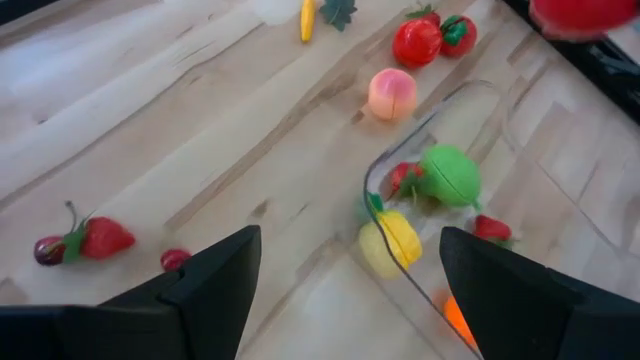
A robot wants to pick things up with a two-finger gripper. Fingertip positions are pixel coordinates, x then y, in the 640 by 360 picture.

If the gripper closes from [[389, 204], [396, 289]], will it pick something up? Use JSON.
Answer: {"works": true}

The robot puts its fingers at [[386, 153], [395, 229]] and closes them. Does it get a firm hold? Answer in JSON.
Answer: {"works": false, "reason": "finger_hits_object"}

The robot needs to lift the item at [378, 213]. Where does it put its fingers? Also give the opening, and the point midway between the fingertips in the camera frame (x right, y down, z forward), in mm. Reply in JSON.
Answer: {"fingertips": [[352, 274], [410, 218]], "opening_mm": 80, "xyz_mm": [55, 57, 295]}

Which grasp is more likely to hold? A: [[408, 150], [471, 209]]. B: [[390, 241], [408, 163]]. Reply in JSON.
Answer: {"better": "A", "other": "finger_hits_object"}

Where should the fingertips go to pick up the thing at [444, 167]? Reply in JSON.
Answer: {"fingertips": [[419, 144], [455, 222]]}

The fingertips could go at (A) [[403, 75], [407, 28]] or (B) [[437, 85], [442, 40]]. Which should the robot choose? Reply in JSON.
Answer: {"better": "A", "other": "misses"}

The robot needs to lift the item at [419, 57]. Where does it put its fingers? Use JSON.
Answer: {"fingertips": [[385, 33], [434, 71]]}

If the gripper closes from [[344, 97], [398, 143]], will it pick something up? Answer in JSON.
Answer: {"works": false, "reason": "slips"}

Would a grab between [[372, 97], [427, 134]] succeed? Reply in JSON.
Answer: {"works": false, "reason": "finger_hits_object"}

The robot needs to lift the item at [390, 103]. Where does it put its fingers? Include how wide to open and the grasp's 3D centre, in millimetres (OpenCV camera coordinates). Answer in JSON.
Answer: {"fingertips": [[360, 80], [412, 124]], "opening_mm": 74, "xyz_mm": [69, -87, 351]}

